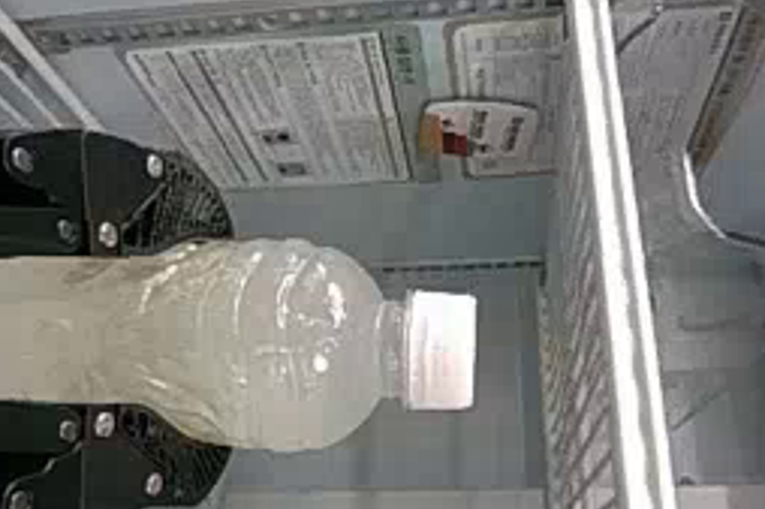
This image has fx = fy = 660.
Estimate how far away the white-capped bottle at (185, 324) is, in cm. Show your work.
True span ≈ 4.2 cm
Opposite edges: (185, 248), (185, 432)
Span in the image = 432 − 248 = 184 px
Depth = focal length × true span ÷ span in the image = 660 × 4.2 ÷ 184 = 15.1 cm
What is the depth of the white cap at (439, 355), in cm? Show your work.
True span ≈ 2.9 cm
Opposite edges: (439, 293), (439, 408)
Span in the image = 408 − 293 = 115 px
Depth = focal length × true span ÷ span in the image = 660 × 2.9 ÷ 115 = 16.6 cm
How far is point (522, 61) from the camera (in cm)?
35.2
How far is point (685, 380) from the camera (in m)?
0.539
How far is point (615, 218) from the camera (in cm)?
22.1
